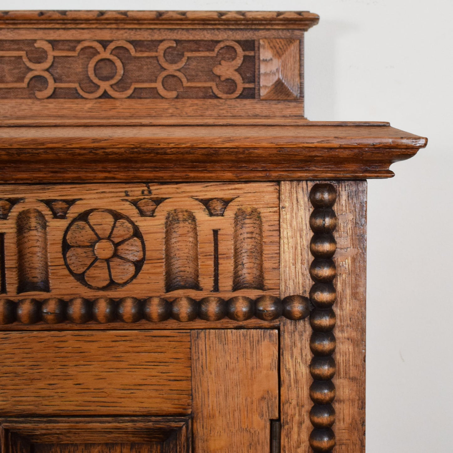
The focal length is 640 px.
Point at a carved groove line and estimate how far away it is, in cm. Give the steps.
Location: (32, 252)
Endpoints: (30, 209), (34, 290)
Size in the image = √((34 − 30)² + (290 − 209)²) = 81 px
Physical size ≈ 5.1 cm
Depth = focal length × physical size ÷ size in the image = 640 × 5.1 ÷ 81 = 40.3 cm
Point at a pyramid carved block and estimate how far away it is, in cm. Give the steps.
Location: (279, 69)
Endpoints: (279, 39), (279, 99)
Size in the image = 99 − 39 = 60 px
Physical size ≈ 4.7 cm
Depth = focal length × physical size ÷ size in the image = 640 × 4.7 ÷ 60 = 50.1 cm
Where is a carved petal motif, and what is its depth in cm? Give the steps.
Location: (80, 235)
Endpoints: (66, 234), (97, 237)
Size in the image = √((97 − 66)² + (237 − 234)²) = 31 px
Physical size ≈ 1.9 cm
Depth = focal length × physical size ÷ size in the image = 640 × 1.9 ÷ 31 = 39.2 cm
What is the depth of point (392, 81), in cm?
57.0
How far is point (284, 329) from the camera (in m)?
0.408
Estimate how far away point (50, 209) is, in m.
0.404
